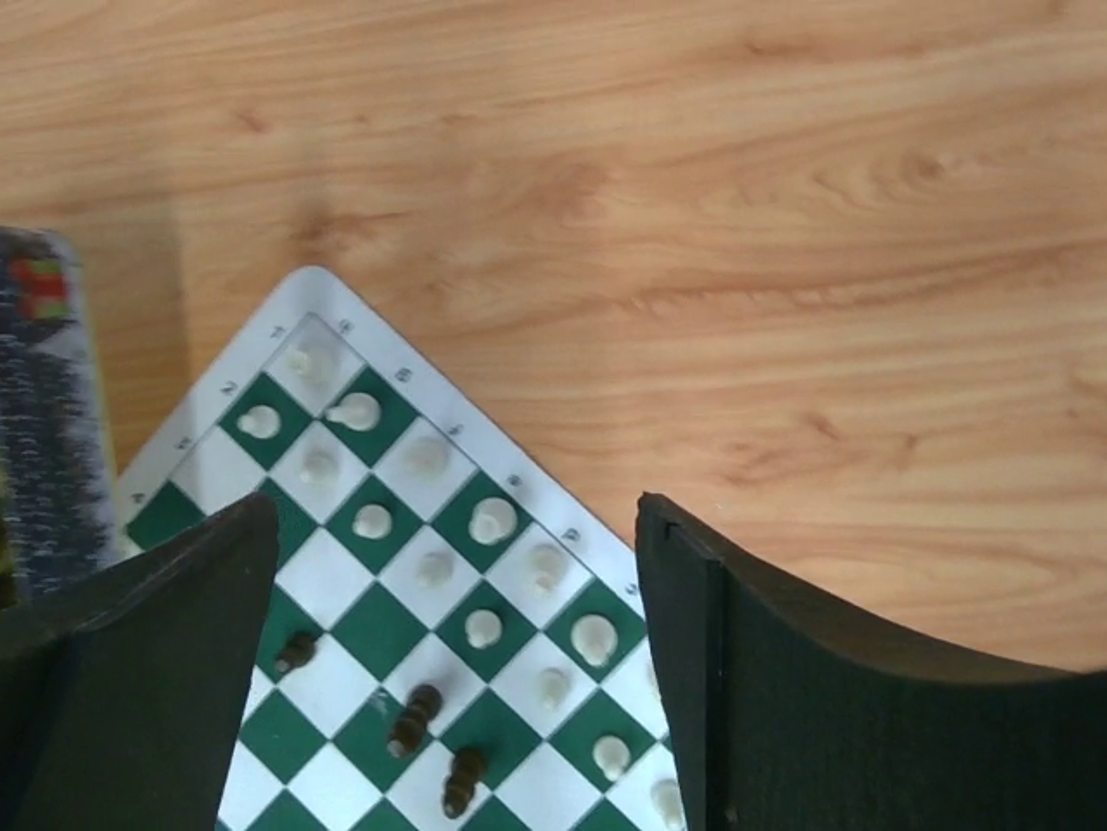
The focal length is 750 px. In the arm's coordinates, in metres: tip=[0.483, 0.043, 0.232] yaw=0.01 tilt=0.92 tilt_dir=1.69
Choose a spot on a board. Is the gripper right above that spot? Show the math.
Board: at (315, 778)
Spot straight below the gripper: (532, 473)
Gap right in the picture ~ -0.109 m
Gap up in the picture ~ -0.153 m
Picture right, in the arm's axes = (cos(yaw), sin(yaw)) = (cos(0.01), sin(0.01)) = (1.000, 0.010)
Picture up, in the arm's axes = (-sin(yaw), cos(yaw)) = (-0.010, 1.000)
Move = gap right * picture right + gap up * picture up = -0.109 * (1.000, 0.010) + (-0.153) * (-0.010, 1.000) = (-0.107, -0.154) m
New position = tip + move = (0.483, 0.043) + (-0.107, -0.154) = (0.376, -0.111) m
Distance to move = sqrt((-0.107)**2 + (-0.154)**2) = 0.188 m
Lined up (within 0.02 m)? 0.188 >= 0.02, so no
